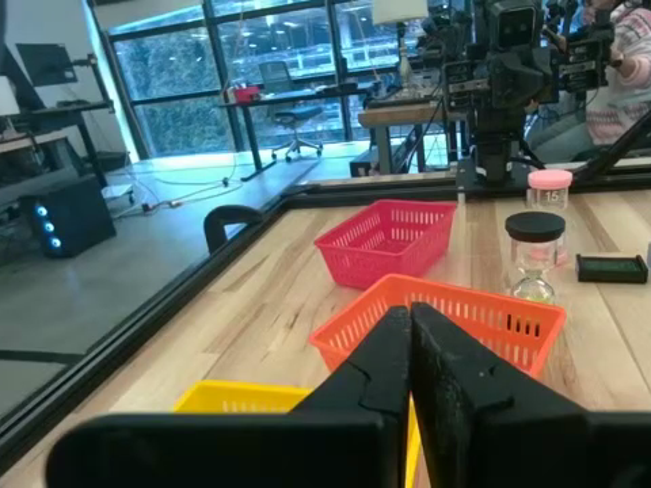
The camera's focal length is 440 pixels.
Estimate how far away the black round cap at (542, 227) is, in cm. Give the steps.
True size ≈ 4.5 cm
Edge pixels: (505, 227), (564, 227)
Size in the image = 564 - 505 = 59 px
Depth = focal length * true size / size in the image = 440 * 4.5 / 59 = 33.6 cm
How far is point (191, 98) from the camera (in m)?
4.59
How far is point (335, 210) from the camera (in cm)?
76.2
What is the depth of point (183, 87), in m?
4.54
